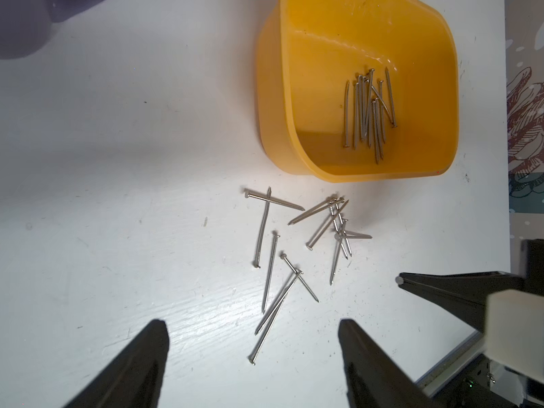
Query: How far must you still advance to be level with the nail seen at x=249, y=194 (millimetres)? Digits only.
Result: 130
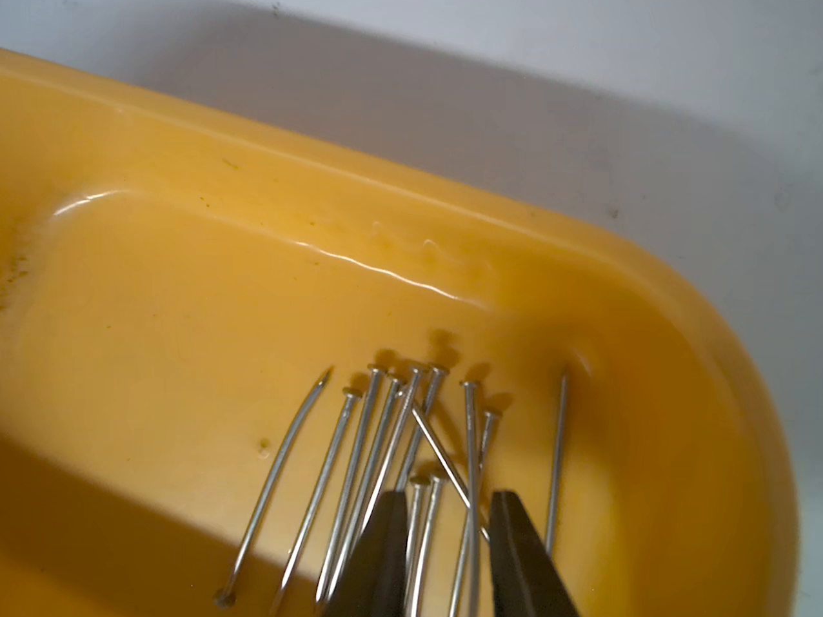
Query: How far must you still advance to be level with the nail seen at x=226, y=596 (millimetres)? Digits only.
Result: 18
